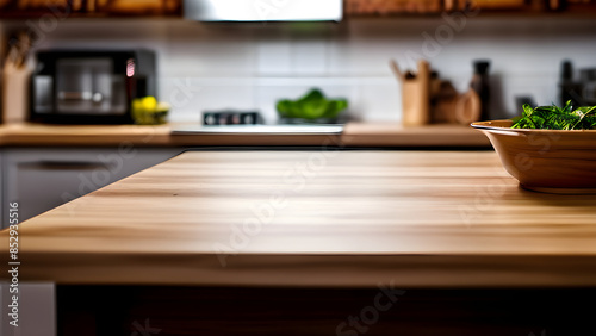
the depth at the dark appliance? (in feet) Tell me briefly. Its depth is about 11.9 feet.
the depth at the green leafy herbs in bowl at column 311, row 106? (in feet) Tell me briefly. Its depth is about 12.4 feet.
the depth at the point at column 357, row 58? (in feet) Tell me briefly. Its depth is about 12.9 feet.
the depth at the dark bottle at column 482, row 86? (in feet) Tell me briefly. Its depth is about 12.3 feet.
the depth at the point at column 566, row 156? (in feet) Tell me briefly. Its depth is about 6.8 feet.
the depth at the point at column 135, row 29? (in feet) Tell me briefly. Its depth is about 13.0 feet.
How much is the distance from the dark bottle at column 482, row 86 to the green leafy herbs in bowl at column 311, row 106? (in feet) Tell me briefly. Looks like 2.2 feet.
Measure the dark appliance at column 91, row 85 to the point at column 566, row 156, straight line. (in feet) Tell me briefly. Roughly 6.8 feet.
